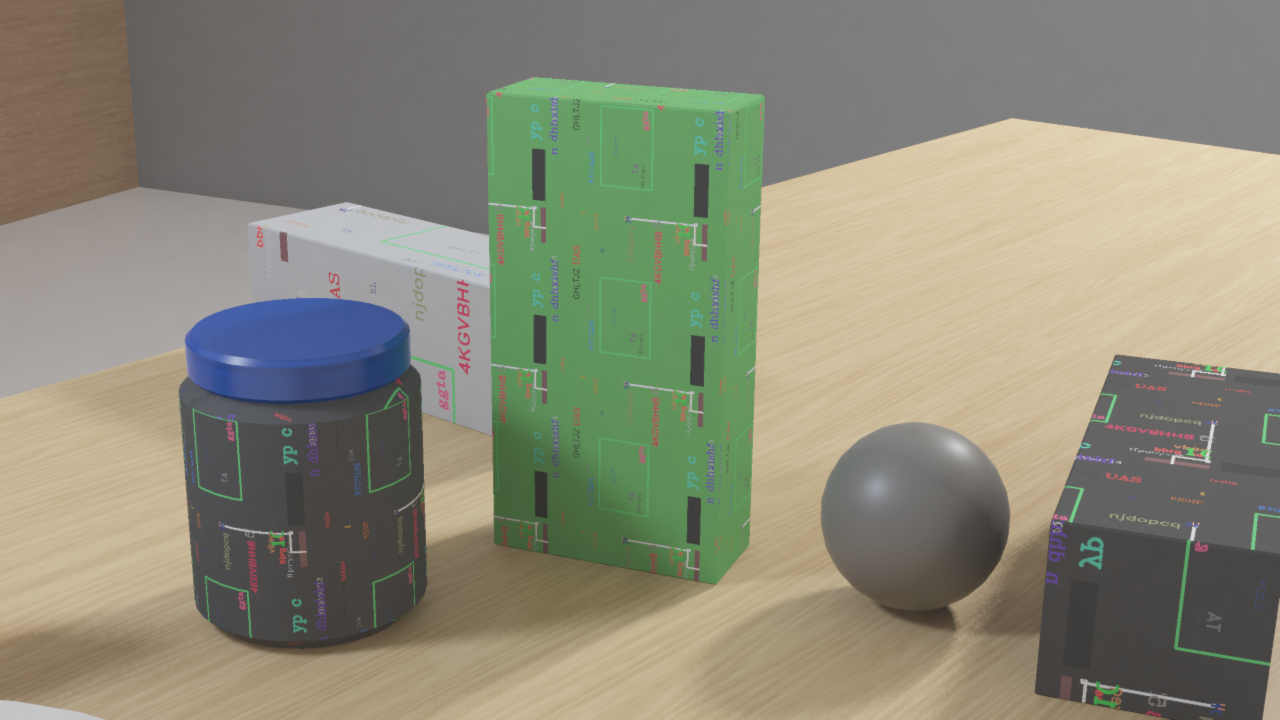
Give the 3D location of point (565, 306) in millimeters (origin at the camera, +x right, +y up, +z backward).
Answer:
(-27, 19, -623)

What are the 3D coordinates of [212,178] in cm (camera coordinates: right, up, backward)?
(-121.5, 51.6, -489.0)

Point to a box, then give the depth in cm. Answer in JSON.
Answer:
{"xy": [624, 321], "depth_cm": 61.5}

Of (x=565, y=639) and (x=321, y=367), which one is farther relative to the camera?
(x=565, y=639)

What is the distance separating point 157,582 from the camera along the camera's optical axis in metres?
0.630

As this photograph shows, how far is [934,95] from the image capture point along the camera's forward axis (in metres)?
3.902

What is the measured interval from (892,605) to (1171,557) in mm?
109

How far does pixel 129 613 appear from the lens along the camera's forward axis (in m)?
0.607

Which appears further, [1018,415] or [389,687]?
[1018,415]

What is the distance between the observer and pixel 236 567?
0.571 meters

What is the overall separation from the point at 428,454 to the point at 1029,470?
10.30 inches

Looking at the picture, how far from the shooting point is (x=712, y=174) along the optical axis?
58.6 centimetres

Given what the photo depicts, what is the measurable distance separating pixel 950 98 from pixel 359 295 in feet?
10.609

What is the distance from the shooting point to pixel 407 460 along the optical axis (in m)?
0.582

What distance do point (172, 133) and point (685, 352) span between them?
4.551m

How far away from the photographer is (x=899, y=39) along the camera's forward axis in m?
3.901

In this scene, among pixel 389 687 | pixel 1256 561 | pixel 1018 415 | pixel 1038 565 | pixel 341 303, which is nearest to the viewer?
pixel 1256 561

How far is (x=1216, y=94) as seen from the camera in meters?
3.634
